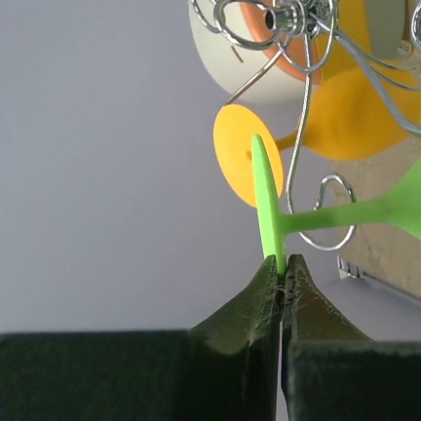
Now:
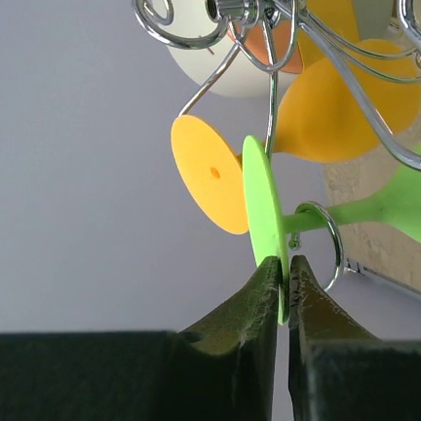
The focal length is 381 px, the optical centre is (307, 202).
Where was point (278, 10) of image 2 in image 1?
[318, 25]
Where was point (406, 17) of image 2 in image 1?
[416, 33]
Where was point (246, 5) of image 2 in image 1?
[294, 20]
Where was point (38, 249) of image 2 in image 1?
[64, 231]
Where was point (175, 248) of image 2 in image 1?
[188, 241]
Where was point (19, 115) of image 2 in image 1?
[59, 107]
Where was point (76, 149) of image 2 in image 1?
[106, 141]
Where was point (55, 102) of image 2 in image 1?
[91, 97]
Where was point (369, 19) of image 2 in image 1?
[382, 40]
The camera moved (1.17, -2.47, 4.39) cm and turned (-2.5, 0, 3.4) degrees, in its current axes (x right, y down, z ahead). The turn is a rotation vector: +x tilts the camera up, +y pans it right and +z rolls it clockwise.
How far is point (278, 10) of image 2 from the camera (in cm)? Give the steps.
Same point in image 1: (318, 25)
Lens distortion: small
With the camera's turn undone = (318, 25) rotated by (2.5, 0, -3.4) degrees = (307, 4)
Parallax in x = 307 − 278 = 29 px
Pixels from centre = 307 − 307 = 0 px
Depth = (focal length × move right − pixels from centre × move ahead) ÷ parallax = (381 × 1.17 − 0 × 4.39) ÷ 29 = (445.77 − 0) ÷ 29 = 445.77 ÷ 29 = 15.4 cm
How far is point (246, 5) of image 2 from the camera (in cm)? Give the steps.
Same point in image 1: (294, 20)
Lens distortion: small
With the camera's turn undone = (294, 20) rotated by (2.5, 0, -3.4) degrees = (282, 0)
Parallax in x = 282 − 246 = 36 px
Pixels from centre = 282 − 307 = -25 px
Depth = (focal length × move right − pixels from centre × move ahead) ÷ parallax = (381 × 1.17 − (-25) × 4.39) ÷ 36 = (445.77 − (-109.75)) ÷ 36 = 555.52 ÷ 36 = 15.4 cm
